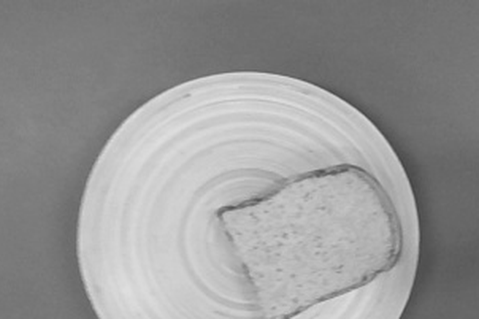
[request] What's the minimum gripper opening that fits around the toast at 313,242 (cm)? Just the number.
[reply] 14.3
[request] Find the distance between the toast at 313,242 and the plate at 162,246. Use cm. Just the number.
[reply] 13.9
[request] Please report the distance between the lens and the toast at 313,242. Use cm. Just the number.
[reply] 54.6
